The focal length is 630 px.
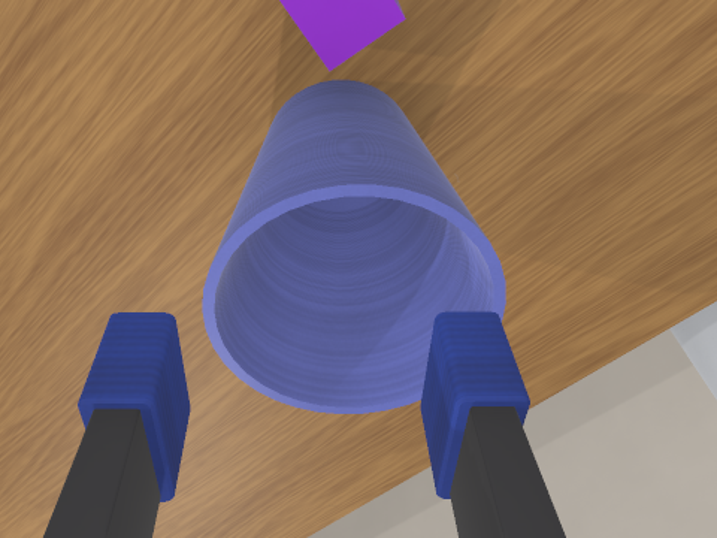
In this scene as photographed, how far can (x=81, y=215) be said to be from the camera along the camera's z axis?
0.241 metres

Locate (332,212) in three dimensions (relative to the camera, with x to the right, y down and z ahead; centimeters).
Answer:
(-1.0, -2.2, 24.2)

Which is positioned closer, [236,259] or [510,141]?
[236,259]

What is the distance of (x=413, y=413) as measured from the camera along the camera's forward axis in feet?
1.068

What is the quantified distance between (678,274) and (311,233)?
0.163m

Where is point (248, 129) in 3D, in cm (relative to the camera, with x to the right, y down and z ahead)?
(-3.9, -5.0, 22.4)

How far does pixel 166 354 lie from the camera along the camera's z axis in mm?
90

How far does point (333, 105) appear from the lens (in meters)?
0.189

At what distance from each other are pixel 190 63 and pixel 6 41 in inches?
2.34

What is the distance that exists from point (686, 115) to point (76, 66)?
0.214m

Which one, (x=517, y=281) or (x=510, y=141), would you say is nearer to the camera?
(x=510, y=141)

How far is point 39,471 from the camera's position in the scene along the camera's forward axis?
0.338 metres

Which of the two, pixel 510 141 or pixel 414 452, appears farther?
pixel 414 452

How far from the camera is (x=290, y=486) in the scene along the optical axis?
14.13 inches

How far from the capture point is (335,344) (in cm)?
19.7

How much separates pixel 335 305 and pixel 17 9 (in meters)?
0.139

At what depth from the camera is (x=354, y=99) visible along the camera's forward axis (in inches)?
7.70
